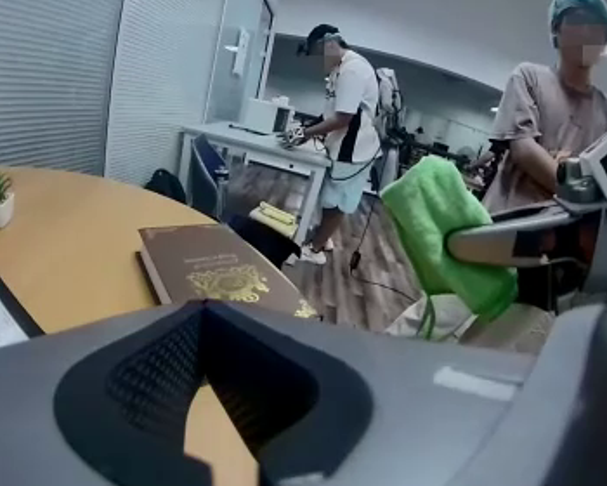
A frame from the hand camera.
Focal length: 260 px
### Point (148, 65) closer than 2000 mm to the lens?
Yes.

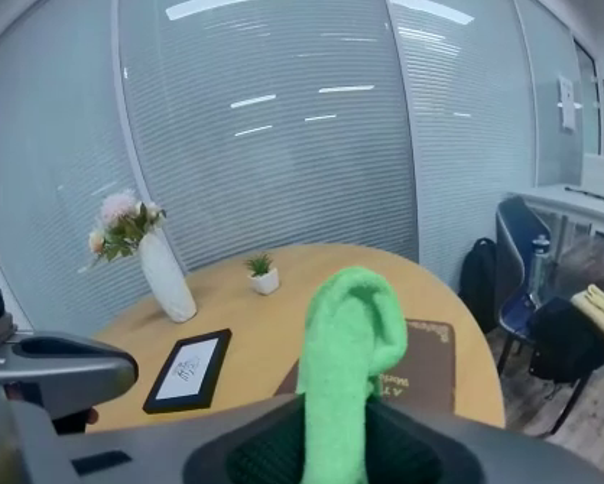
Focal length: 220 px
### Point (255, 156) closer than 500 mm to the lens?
No.

